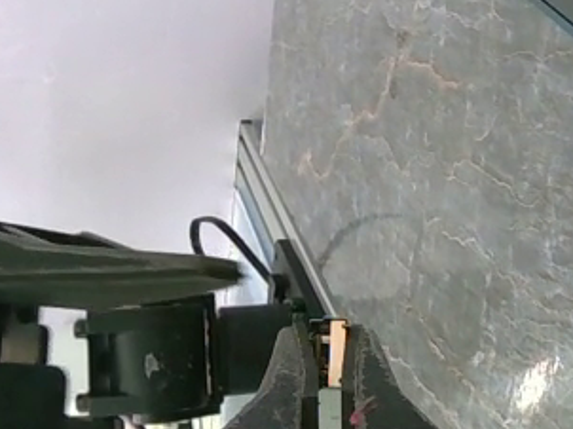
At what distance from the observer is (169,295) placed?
186mm

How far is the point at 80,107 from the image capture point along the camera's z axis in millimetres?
738

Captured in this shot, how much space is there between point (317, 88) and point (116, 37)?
0.271 meters

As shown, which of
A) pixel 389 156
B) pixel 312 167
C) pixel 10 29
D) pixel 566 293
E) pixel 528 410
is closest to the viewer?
pixel 566 293

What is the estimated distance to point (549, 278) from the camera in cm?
25.8

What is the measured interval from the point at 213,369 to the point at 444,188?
22.8 centimetres

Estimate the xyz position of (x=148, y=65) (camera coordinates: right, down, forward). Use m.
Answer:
(-0.131, -0.143, 0.732)

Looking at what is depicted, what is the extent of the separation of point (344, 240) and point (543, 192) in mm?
222

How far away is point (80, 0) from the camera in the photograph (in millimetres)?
688

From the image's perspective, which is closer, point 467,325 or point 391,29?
point 467,325

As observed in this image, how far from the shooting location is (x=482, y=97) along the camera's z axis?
0.302m

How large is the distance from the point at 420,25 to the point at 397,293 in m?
0.138

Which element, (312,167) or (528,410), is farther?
(312,167)

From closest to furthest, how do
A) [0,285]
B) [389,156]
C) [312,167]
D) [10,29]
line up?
[0,285] → [389,156] → [312,167] → [10,29]

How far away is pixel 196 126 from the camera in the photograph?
0.776 meters

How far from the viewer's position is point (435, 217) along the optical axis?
34.7cm

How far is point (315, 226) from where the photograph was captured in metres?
0.535

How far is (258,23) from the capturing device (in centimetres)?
73.2

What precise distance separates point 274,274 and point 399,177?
0.232 meters

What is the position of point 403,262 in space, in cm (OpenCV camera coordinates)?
(6.1, 2.5, 38.3)

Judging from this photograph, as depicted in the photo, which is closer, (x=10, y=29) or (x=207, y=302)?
(x=207, y=302)

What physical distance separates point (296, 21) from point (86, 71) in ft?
0.812

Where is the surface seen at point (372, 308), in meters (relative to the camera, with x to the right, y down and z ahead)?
(0.051, 0.055, 0.427)
